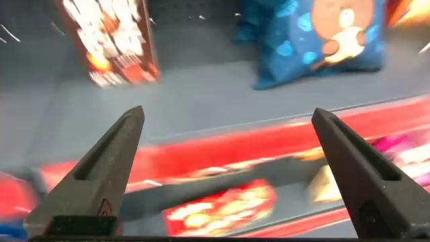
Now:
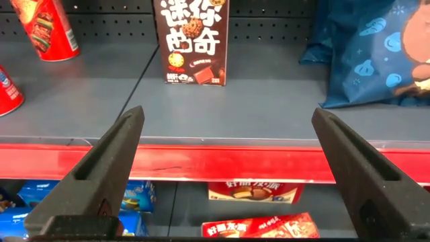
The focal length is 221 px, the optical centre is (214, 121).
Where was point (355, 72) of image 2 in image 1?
[277, 53]
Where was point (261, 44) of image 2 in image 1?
[192, 26]
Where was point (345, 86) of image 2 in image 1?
[270, 66]
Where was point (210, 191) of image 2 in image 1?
[167, 179]
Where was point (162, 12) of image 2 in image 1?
[65, 4]
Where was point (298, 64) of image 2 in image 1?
[229, 44]
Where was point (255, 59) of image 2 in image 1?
[187, 43]
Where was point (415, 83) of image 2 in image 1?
[326, 58]
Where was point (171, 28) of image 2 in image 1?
[81, 22]
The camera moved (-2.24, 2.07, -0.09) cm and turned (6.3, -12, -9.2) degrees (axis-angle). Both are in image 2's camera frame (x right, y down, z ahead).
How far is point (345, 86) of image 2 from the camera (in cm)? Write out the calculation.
Same point in image 1: (270, 66)
Lens distortion: small
Corrected for the turn = (270, 66) rotated by (-6.3, 12, 9.2) degrees = (328, 102)
Shift in x = 328 - 345 = -17 px
Pixels from centre = 328 - 214 = 114 px
Depth = (focal length · move right - pixels from centre · move ahead) / shift = (221 · (-2.24) - 114 · (-0.09)) / (-17) = (-495.04 - (-10.26)) / (-17) = -484.78 / (-17) = 28.5 cm
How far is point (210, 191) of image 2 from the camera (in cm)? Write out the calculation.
Same point in image 1: (167, 179)
Lens distortion: small
Corrected for the turn = (167, 179) rotated by (-6.3, 12, 9.2) degrees = (202, 199)
Shift in x = 202 - 210 = -8 px, too small to triangulate
Depth by eye ≈ 62.2 cm
